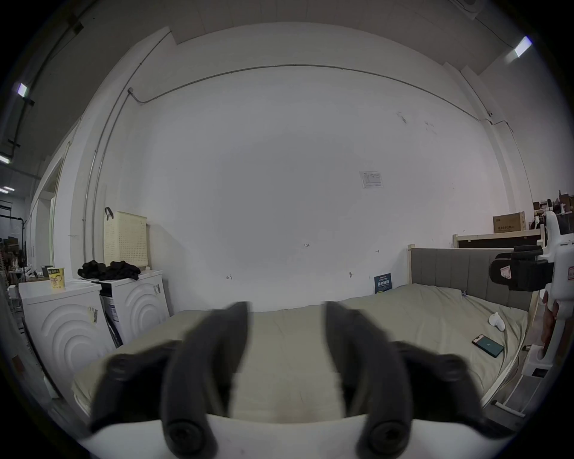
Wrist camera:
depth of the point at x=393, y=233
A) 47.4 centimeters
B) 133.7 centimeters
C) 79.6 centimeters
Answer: B
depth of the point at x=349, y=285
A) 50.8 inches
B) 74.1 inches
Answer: A
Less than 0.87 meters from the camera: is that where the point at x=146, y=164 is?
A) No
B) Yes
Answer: A
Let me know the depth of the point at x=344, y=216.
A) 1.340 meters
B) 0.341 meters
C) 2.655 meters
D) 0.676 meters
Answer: A
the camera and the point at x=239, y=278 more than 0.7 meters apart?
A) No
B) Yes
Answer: B
